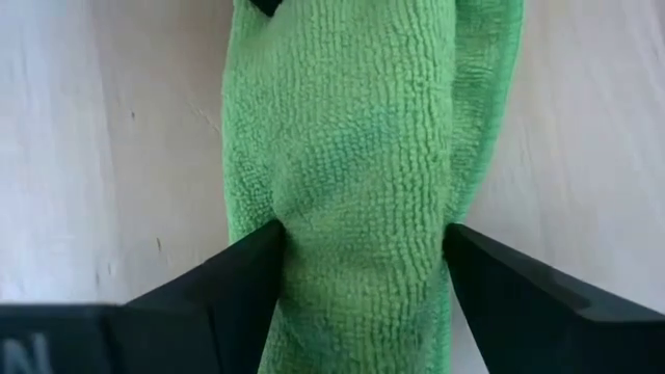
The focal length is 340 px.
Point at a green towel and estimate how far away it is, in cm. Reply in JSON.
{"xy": [368, 79], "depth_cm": 9.5}
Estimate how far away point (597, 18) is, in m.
0.100
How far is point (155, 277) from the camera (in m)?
0.106
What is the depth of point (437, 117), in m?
0.093
